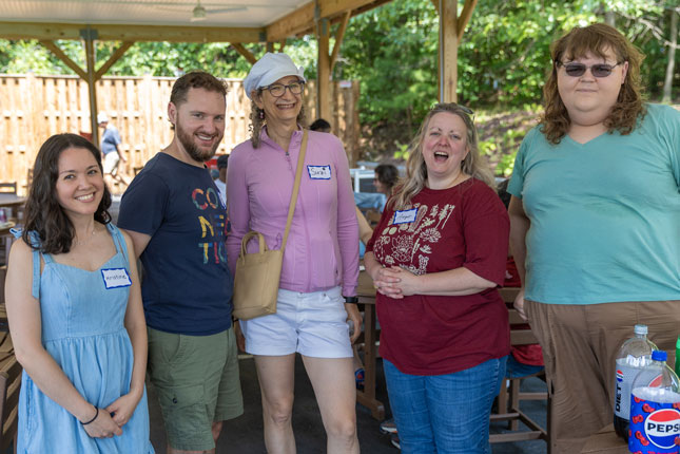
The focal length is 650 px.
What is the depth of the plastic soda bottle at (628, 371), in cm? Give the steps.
Edge pixels: (647, 327), (614, 428)
True size ~ 24.6 cm
Size in the image = sqrt((647 - 614)**2 + (428 - 327)**2) = 106 px
Distance from the camera = focal length * true size / size in the image = 650 * 24.6 / 106 = 150.8 cm
